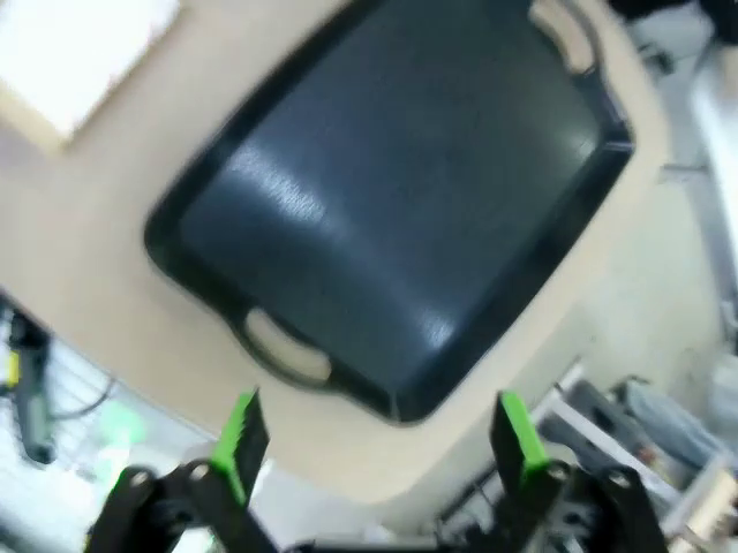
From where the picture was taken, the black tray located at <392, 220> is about 32.4 centimeters away.
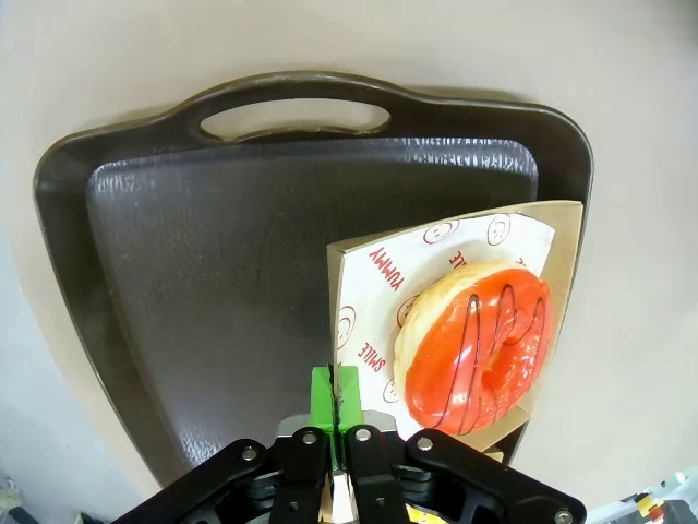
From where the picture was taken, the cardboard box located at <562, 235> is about 17.0 centimeters away.
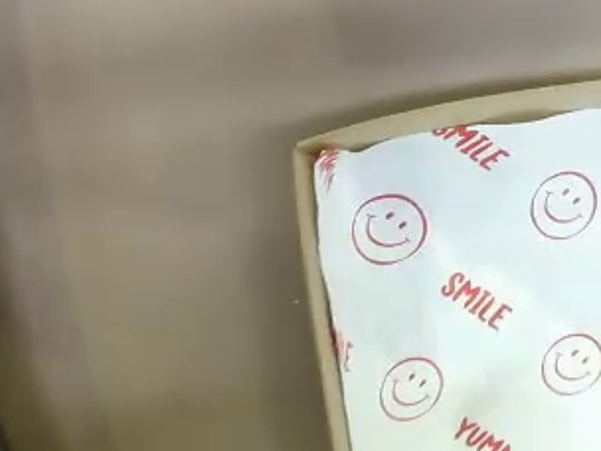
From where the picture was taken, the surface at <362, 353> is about 18.0 centimeters away.
